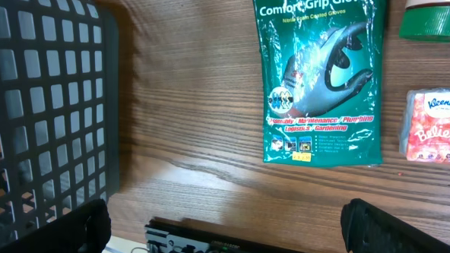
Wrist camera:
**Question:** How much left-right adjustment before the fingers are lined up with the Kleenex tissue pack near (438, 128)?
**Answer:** 8.3 inches to the right

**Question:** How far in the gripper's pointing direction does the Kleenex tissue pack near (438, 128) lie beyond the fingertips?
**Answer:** 5.8 inches

